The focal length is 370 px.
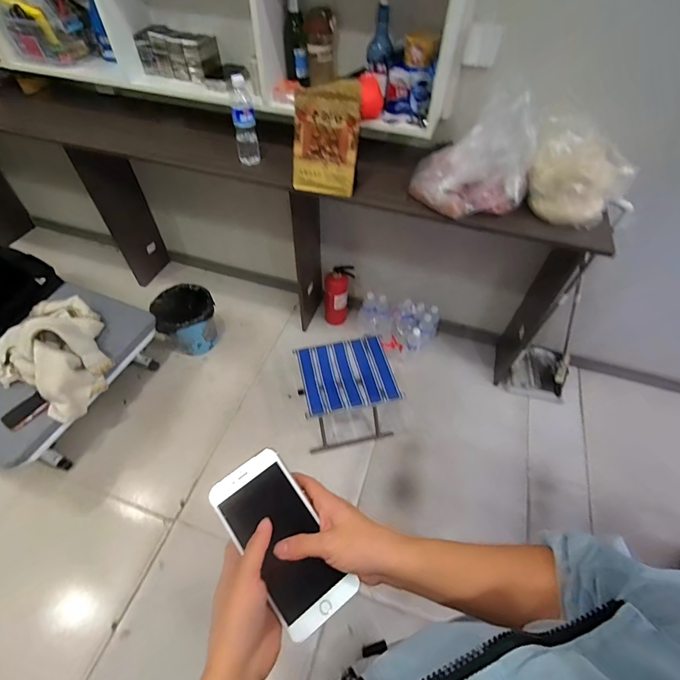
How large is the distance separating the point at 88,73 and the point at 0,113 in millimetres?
476

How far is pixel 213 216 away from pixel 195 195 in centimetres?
11.3

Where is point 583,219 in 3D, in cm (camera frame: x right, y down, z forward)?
(62.4, -30.9, 95.3)

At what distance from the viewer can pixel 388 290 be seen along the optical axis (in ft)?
5.655

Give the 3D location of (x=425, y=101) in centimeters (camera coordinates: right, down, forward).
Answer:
(22.6, -63.2, 98.7)

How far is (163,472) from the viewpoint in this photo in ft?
4.676

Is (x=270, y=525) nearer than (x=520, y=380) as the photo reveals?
Yes

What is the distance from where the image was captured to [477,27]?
0.939 m

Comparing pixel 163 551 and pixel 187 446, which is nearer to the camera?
pixel 163 551

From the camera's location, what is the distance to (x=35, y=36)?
1177mm

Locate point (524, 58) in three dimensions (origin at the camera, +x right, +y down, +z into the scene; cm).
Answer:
(48.4, -73.9, 97.8)

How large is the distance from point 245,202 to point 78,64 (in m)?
0.678

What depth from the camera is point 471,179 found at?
0.940 meters

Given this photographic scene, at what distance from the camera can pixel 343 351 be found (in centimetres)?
138.6

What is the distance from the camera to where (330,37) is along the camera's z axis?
1.029 meters

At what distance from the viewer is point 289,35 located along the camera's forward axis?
106.7 cm

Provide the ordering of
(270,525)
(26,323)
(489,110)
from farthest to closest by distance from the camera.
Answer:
(26,323)
(489,110)
(270,525)

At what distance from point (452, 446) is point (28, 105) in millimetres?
2146

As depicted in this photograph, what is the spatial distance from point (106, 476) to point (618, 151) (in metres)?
1.877

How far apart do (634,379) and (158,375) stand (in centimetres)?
208.2

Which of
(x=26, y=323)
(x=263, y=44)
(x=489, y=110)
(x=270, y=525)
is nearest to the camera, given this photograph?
(x=270, y=525)

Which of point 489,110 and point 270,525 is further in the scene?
point 489,110

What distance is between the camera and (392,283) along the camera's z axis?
169.7 cm
